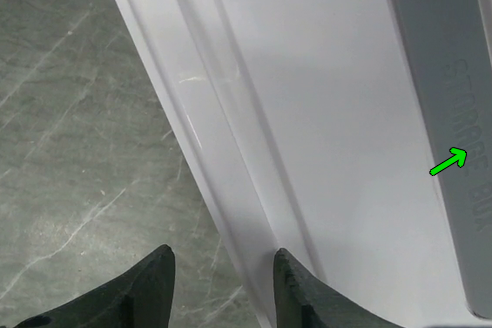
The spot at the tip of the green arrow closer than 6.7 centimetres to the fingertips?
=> no
